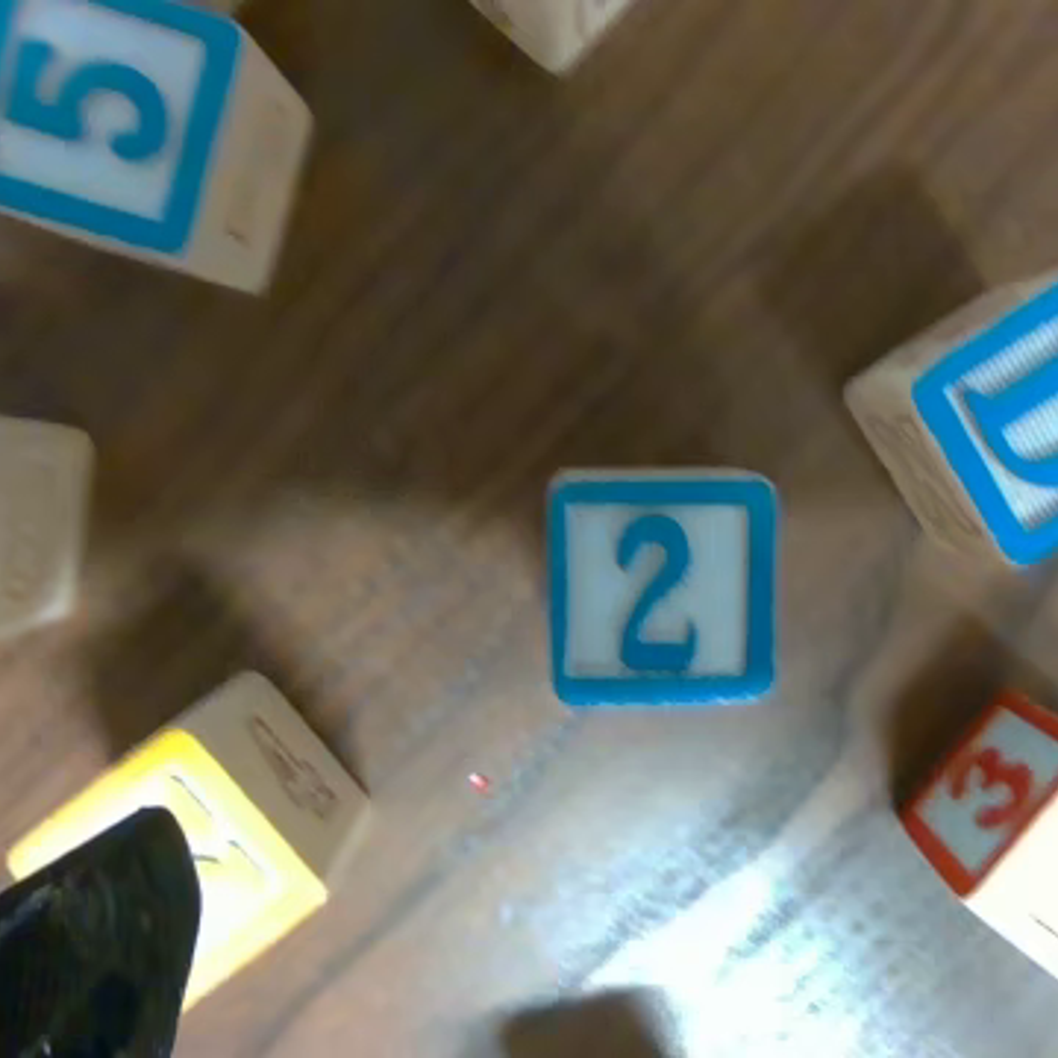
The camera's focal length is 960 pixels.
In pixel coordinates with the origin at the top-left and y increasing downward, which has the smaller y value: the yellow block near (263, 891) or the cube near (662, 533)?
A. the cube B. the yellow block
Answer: A
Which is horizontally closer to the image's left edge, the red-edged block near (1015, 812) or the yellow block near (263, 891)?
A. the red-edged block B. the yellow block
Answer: B
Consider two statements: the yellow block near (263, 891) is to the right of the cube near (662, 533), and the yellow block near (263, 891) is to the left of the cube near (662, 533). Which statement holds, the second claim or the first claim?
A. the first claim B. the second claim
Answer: B
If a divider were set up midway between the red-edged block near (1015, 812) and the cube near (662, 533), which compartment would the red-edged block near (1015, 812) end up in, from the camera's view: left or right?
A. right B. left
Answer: A
